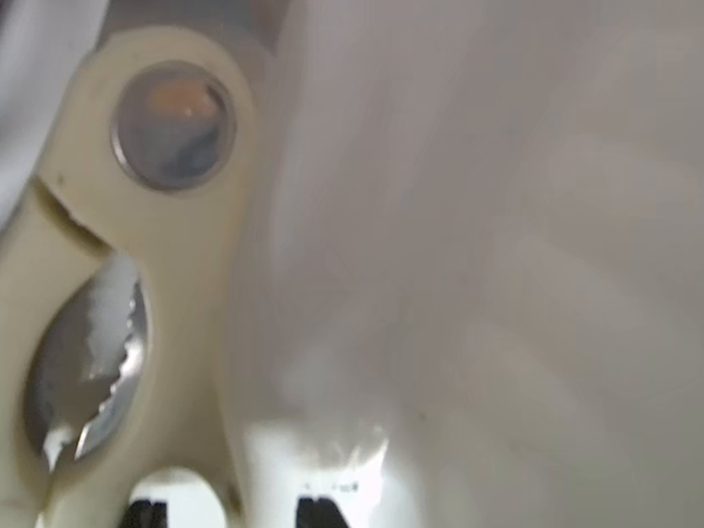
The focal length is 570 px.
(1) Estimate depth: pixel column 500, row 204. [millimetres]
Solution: 95 mm
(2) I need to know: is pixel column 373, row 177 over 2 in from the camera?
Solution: Yep
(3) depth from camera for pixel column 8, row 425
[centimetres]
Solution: 6.9 cm
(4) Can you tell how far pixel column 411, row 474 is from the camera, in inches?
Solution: 4.4 in
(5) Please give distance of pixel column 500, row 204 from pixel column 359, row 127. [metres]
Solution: 0.025 m
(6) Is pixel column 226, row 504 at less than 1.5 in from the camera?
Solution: Nope
